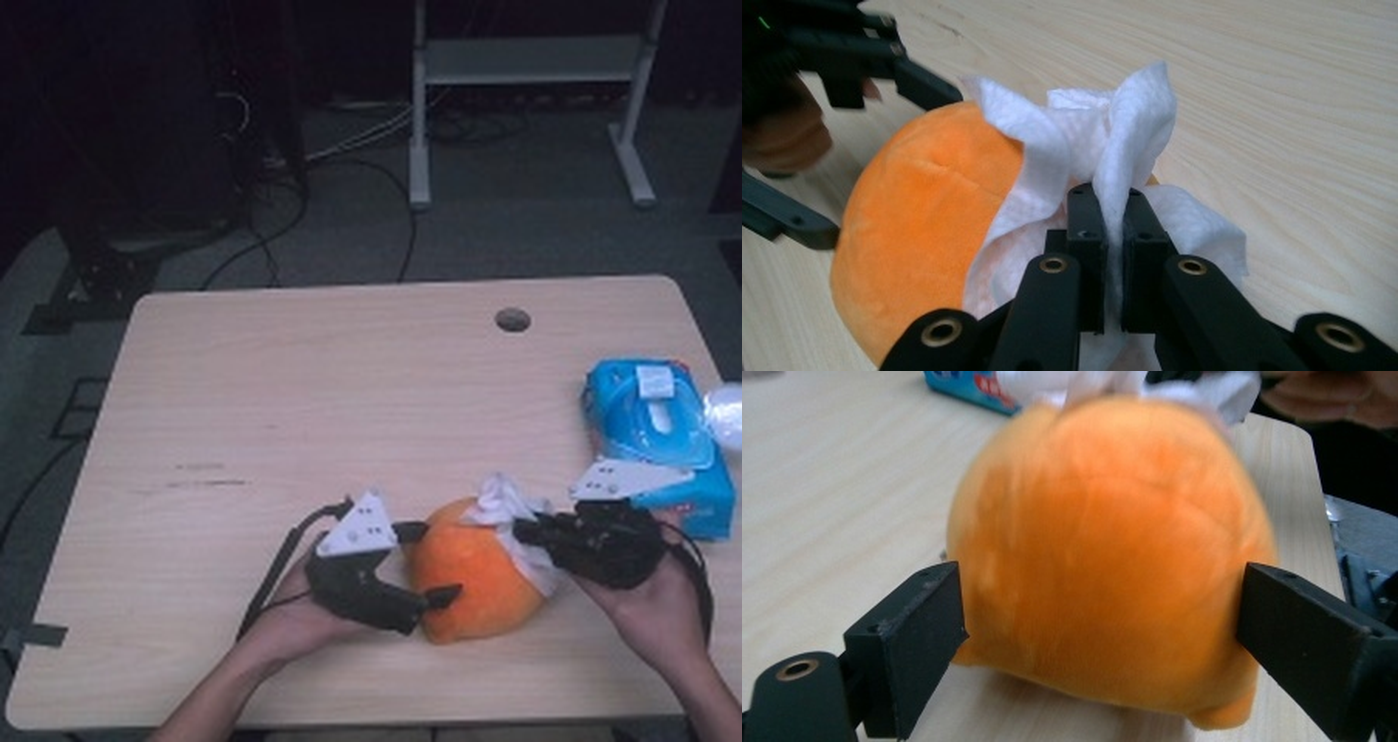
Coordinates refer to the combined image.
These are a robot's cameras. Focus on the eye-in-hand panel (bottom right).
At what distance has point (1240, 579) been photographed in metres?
0.09

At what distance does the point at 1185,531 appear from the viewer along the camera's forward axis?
3.23 inches

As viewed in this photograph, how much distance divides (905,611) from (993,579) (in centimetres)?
2.7

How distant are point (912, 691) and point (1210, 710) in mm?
79

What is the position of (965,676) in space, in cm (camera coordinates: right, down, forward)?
(-4.5, 5.1, 14.3)

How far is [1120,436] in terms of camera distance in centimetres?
8.4

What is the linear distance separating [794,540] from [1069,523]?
180mm

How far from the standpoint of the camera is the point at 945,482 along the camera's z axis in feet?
0.75

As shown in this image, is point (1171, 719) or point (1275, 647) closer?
point (1275, 647)

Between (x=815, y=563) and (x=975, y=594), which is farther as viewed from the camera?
(x=815, y=563)

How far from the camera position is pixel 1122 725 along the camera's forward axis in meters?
0.14

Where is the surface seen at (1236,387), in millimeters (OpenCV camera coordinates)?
(71, -72, 142)

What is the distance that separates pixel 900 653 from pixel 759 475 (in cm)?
23.5

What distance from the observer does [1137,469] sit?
0.08 meters

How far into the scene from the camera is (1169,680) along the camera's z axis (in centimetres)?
8.5

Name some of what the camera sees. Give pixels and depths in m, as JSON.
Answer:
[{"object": "toy", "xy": [1106, 548], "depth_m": 0.080}]

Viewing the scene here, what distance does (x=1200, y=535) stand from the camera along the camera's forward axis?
0.08m
